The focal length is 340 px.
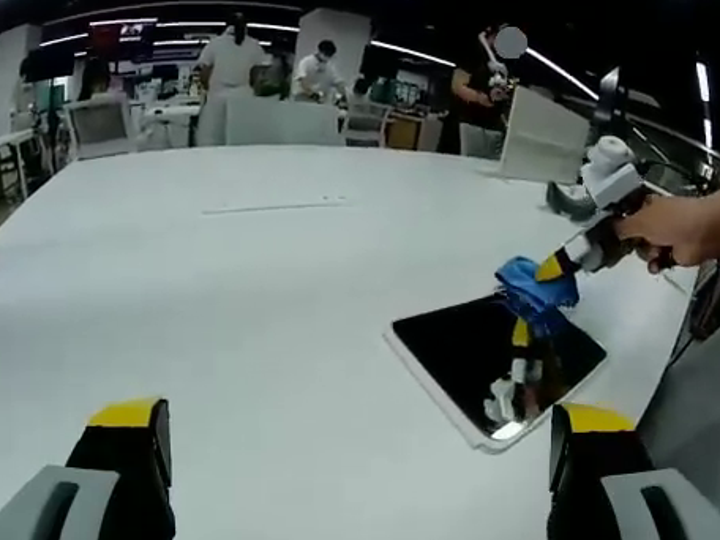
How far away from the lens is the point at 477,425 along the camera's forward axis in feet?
0.770

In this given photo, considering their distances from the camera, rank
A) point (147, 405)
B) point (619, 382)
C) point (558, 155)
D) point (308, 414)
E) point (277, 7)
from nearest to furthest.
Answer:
point (147, 405) < point (308, 414) < point (619, 382) < point (558, 155) < point (277, 7)

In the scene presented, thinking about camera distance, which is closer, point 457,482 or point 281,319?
point 457,482

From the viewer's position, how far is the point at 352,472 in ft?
0.643

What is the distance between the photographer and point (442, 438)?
0.227m

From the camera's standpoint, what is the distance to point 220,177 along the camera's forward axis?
0.761 metres

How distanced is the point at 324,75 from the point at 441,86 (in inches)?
102.51

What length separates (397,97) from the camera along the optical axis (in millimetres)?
4586

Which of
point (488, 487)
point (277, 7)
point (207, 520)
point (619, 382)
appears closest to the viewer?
point (207, 520)

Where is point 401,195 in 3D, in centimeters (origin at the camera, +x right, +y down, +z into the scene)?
(10.3, -18.4, 80.7)

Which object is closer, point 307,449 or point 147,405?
point 147,405

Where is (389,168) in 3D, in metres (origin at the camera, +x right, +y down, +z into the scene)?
(0.098, -0.341, 1.084)

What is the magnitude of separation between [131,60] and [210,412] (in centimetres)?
357.1

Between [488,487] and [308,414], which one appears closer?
[488,487]

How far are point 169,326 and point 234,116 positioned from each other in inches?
41.78

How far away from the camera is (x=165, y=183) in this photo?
2.245 ft

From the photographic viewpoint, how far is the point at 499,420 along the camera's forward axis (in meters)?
0.238

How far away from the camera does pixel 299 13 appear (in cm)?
381.3

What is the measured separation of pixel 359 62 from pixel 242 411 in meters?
5.413

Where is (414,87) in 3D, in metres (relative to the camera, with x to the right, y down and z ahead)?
(0.880, -2.923, 4.763)

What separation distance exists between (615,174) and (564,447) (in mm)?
334

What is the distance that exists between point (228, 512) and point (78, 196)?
2.605 ft

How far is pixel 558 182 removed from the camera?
149.1 centimetres
